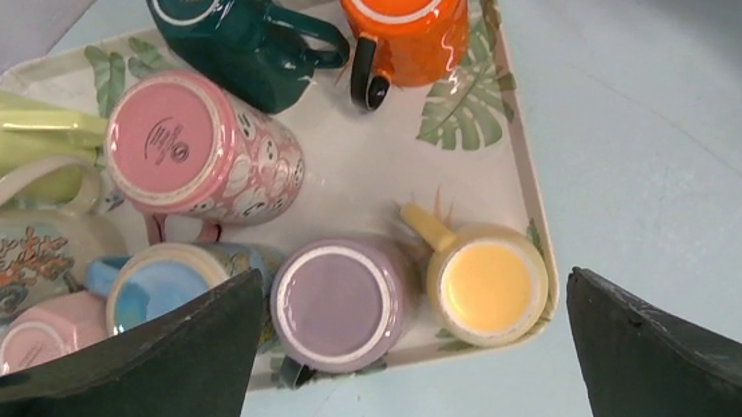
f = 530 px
Input: Would pushing the white handle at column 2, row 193 toward the gripper mean moving it leftward in the camera's view?
Output: No.
Input: Which side of the white handle would I tap, right or left as seen in the image, to move it farther from the yellow-green mug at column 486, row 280?
Output: Right.
Input: To put the yellow-green mug dead centre, is aiming the camera a bit more to the left the correct fix?
Output: No.
